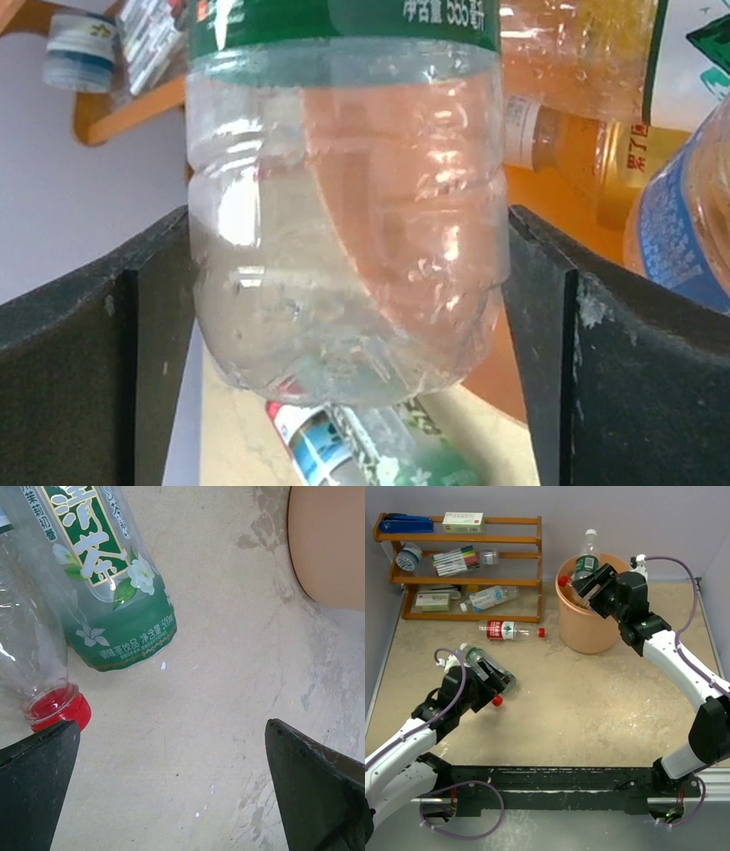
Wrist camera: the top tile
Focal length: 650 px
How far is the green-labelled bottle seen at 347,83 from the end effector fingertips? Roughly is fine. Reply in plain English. The separation between the fingertips and the green-labelled bottle seen at 347,83 measures 5 cm.
